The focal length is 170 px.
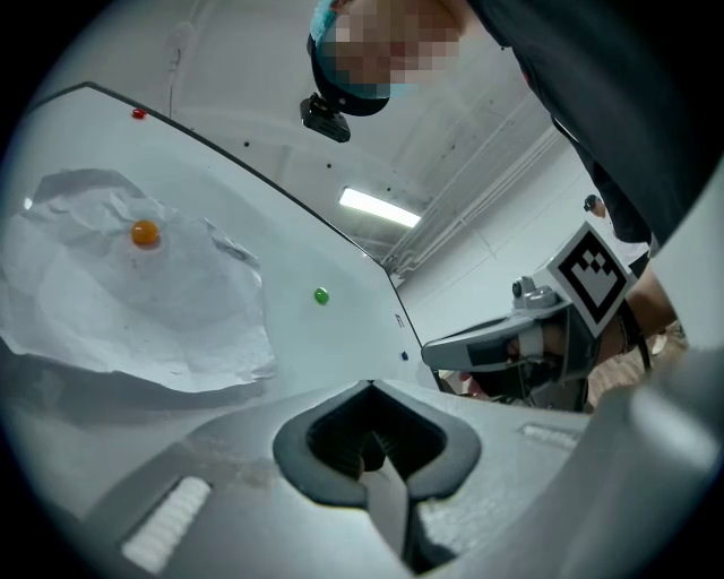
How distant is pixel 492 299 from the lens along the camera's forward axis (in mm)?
2554

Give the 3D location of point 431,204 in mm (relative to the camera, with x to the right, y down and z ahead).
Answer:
(1139, -1489, 2636)

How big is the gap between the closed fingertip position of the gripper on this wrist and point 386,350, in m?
0.332

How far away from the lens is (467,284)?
2.894 metres

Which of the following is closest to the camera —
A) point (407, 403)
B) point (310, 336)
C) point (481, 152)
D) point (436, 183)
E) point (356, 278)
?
point (407, 403)

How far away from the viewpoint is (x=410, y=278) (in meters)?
3.822

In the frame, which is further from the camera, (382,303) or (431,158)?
(431,158)

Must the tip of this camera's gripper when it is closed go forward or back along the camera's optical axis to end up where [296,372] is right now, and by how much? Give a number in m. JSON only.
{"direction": "forward", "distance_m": 0.079}

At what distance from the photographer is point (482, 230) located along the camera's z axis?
8.842 ft

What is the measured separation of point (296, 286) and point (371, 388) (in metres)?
0.221

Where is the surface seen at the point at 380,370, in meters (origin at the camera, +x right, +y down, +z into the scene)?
(0.034, 0.171, 0.346)

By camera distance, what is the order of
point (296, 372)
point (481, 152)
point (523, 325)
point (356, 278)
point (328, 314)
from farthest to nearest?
point (481, 152)
point (356, 278)
point (328, 314)
point (296, 372)
point (523, 325)

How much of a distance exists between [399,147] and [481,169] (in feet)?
4.795

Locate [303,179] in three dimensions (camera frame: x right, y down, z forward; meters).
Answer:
(-0.877, -1.604, 2.120)

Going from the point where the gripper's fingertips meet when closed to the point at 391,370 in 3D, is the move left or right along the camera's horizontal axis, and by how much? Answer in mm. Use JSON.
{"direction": "right", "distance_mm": 57}

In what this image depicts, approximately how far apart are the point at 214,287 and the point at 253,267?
59 mm

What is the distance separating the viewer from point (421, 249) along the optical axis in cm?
338.6

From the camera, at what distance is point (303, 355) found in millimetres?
212

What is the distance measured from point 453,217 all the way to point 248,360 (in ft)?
11.932

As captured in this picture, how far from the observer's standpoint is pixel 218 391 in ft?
0.355

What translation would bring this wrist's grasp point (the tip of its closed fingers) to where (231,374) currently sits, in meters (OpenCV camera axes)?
(-0.121, 0.018, 0.004)

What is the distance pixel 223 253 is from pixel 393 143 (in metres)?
2.882

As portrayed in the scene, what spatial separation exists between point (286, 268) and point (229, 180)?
21.7 centimetres

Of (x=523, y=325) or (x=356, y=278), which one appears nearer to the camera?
(x=523, y=325)

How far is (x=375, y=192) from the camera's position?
265.1 centimetres

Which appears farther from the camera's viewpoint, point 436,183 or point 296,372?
point 436,183

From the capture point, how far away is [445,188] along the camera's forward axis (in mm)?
2409
